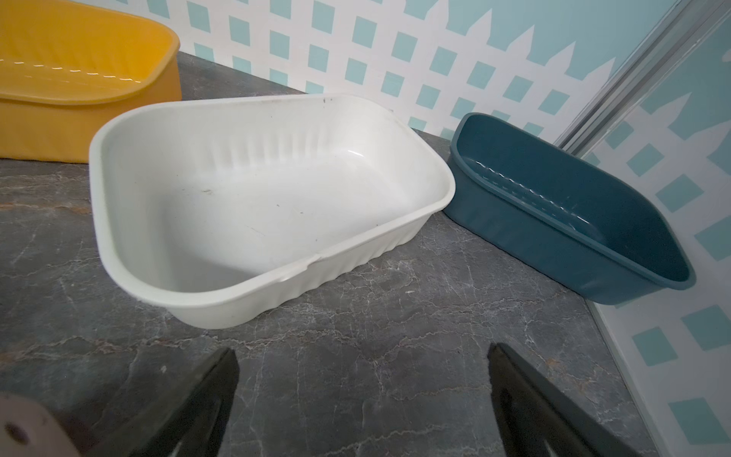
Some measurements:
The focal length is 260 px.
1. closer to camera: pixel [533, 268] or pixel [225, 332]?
pixel [225, 332]
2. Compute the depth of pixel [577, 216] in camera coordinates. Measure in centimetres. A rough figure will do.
~36cm
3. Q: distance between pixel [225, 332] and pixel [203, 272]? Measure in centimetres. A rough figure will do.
~5cm
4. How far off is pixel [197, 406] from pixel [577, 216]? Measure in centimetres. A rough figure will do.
~45cm
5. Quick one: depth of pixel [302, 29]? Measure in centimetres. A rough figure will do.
~37cm
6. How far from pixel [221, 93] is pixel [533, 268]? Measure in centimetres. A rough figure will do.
~43cm
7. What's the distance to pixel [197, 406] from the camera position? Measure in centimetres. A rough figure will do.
~8cm
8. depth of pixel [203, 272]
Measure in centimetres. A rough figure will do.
~19cm
